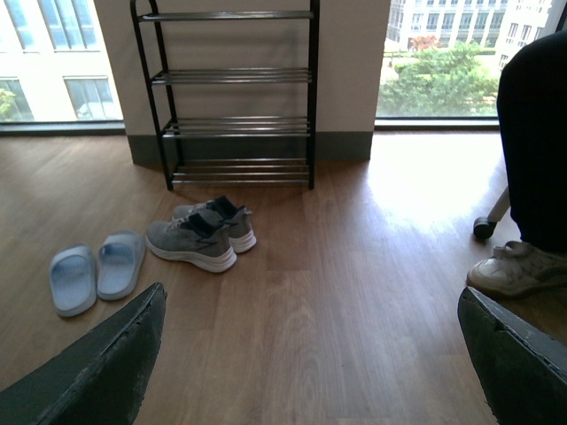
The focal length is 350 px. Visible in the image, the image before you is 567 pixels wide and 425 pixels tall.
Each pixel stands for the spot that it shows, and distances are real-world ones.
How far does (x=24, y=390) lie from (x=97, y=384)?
0.012 metres

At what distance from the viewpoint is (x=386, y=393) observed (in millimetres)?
613

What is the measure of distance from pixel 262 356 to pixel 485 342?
643 millimetres

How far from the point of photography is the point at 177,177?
1.283 metres

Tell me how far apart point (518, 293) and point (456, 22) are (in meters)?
1.228

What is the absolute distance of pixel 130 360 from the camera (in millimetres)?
80

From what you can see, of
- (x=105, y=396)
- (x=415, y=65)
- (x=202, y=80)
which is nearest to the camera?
(x=105, y=396)

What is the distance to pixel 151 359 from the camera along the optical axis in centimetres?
9.1

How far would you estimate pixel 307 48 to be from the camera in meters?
1.132

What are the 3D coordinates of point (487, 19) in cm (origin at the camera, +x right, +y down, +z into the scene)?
(86.0, -83.5, 147.4)

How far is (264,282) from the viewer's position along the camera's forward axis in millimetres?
843

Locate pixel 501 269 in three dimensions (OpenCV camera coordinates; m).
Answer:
(0.507, 0.123, 0.814)

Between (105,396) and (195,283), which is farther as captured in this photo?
(195,283)

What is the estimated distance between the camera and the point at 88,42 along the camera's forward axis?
149.7cm

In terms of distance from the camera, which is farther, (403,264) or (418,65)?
(418,65)

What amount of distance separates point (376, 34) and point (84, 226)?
109.7cm

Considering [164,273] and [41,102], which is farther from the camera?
[41,102]

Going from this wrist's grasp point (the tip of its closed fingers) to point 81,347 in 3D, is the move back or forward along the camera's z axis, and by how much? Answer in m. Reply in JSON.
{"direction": "back", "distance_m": 0.028}

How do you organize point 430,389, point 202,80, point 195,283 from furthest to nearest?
point 202,80 → point 195,283 → point 430,389

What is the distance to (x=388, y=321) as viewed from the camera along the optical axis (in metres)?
0.741

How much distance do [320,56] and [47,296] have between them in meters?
1.085

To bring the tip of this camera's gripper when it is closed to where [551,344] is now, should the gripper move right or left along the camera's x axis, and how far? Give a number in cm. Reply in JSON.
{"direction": "right", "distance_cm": 4.9}

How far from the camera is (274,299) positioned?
79.3cm

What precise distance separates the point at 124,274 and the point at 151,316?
0.834 metres

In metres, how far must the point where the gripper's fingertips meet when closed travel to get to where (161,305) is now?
0.042

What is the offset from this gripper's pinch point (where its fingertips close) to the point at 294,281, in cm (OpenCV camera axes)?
(1.8, 13.2, 74.4)

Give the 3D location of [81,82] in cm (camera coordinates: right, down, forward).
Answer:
(-90.9, -60.4, 157.4)
